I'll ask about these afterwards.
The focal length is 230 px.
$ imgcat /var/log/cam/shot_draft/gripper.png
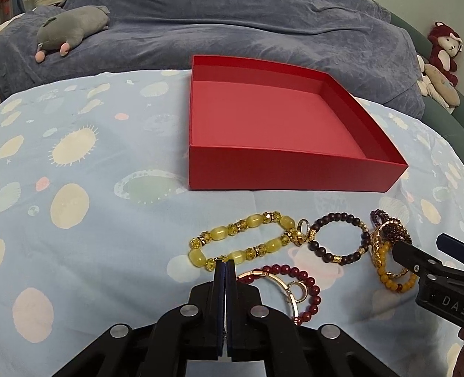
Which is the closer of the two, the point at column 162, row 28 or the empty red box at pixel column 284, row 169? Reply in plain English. Going with the empty red box at pixel column 284, row 169.
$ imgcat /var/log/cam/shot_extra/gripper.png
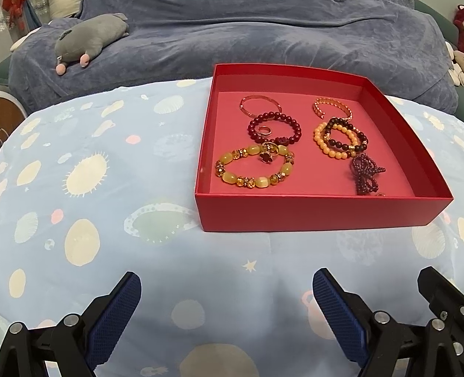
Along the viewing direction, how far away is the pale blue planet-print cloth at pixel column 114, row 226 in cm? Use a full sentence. The pale blue planet-print cloth at pixel column 114, row 226 sits about 18.5 centimeters away.
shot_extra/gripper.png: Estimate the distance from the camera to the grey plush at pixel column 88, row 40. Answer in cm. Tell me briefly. 66.1 centimeters or so.
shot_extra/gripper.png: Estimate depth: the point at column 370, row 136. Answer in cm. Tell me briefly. 26.3 centimeters.
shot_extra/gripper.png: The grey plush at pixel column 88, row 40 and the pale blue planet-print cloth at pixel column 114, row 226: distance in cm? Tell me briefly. Just about 96.0 centimeters.
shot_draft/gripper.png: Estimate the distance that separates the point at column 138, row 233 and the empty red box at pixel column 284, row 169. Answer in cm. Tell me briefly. ~13.0 centimeters
